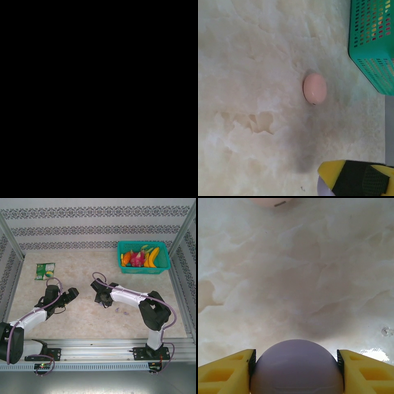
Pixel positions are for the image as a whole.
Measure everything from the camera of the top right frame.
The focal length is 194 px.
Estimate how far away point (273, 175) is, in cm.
24.0
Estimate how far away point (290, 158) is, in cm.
26.5
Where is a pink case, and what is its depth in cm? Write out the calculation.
Position in the image: (314, 88)
Opposite edges: (314, 73), (314, 104)
Size in the image = 104 - 73 = 31 px
Real size ≈ 4.8 cm
Depth = focal length × real size / size in the image = 194 × 4.8 / 31 = 30.0 cm
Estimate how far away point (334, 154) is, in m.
0.366
